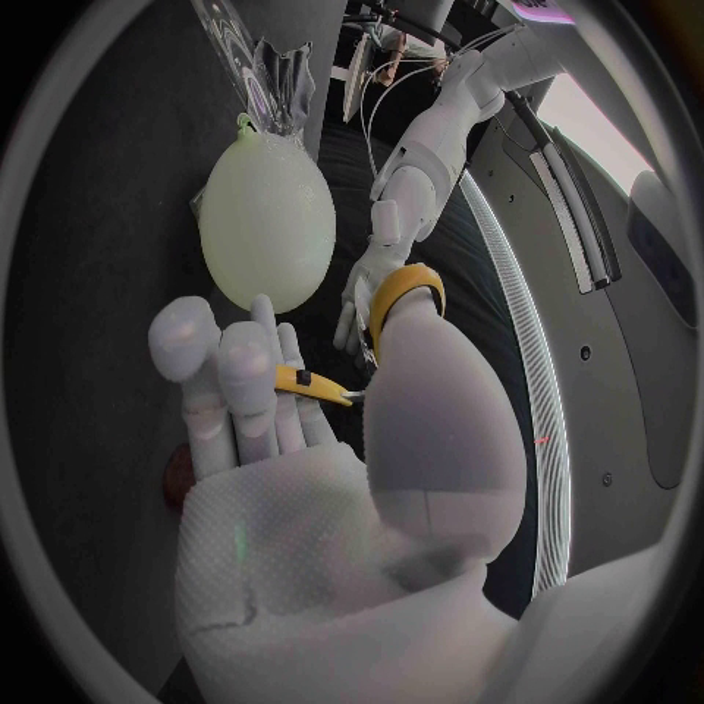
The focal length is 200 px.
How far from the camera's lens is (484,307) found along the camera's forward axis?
3.924 feet

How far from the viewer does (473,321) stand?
110.3 cm

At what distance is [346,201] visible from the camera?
1.21 meters

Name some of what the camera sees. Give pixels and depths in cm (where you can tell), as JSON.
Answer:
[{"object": "balloon", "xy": [264, 220], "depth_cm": 14.7}, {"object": "packet", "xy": [264, 66]}]

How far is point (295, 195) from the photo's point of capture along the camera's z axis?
0.15 m

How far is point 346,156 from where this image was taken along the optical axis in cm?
152.0

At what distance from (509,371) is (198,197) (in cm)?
156.3

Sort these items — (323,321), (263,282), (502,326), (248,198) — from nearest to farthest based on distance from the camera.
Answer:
(248,198) < (263,282) < (323,321) < (502,326)

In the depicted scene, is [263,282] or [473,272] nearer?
[263,282]

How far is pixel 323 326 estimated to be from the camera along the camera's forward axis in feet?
2.70

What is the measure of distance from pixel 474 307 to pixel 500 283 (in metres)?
0.57

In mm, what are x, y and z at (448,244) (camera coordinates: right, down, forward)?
(800, -672, 1347)

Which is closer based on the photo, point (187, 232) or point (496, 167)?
point (187, 232)

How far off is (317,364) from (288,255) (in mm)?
601

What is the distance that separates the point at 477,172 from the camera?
174.4 cm

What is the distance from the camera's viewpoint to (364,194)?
51.14 inches

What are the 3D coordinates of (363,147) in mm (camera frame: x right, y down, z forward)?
(181, -1745, 1686)

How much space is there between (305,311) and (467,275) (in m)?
1.20
